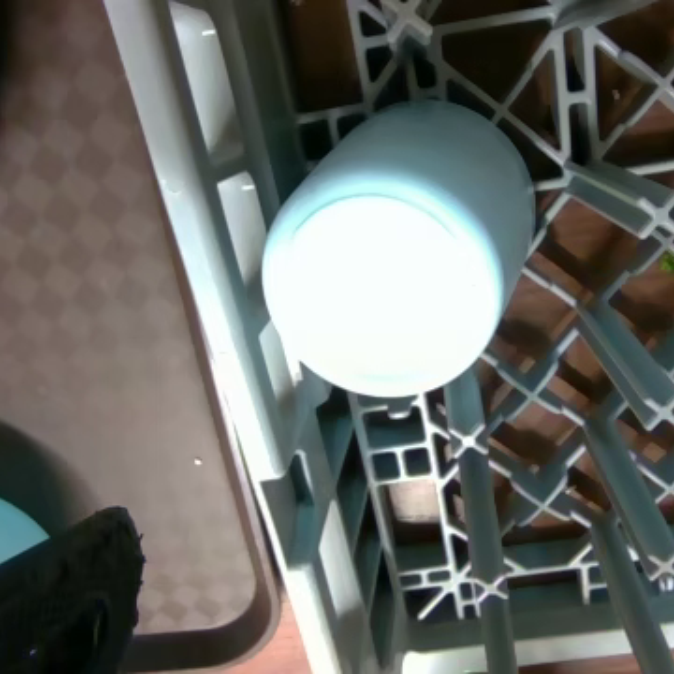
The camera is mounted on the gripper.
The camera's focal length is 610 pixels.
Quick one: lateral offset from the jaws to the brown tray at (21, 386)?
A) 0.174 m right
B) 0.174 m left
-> B
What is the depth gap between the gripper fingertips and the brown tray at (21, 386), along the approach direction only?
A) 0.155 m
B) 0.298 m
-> A
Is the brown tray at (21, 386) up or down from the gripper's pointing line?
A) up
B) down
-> B
